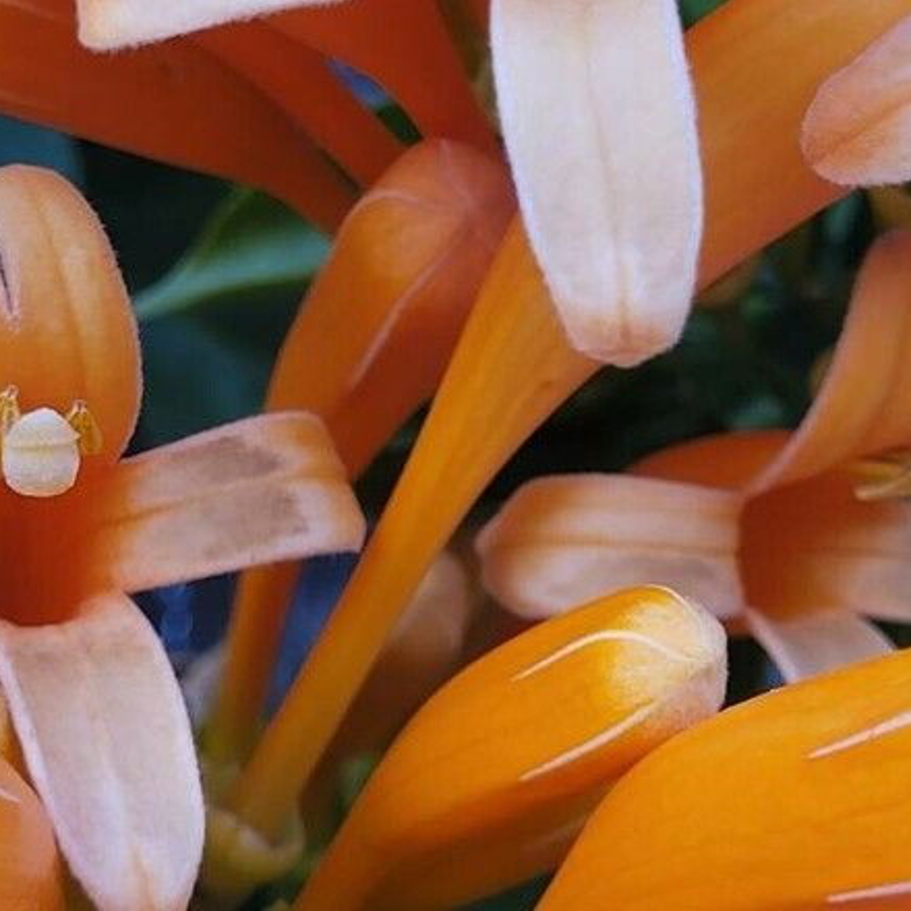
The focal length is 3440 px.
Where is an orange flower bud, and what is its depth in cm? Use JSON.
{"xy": [520, 754], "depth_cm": 13.0}
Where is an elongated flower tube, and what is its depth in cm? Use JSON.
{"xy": [367, 359], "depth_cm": 14.6}
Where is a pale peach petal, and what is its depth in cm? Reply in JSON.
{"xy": [601, 145], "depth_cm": 12.3}
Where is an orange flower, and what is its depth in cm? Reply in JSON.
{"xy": [531, 338], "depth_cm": 14.0}
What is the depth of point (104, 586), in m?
0.137
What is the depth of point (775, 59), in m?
0.137
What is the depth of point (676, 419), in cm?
17.0
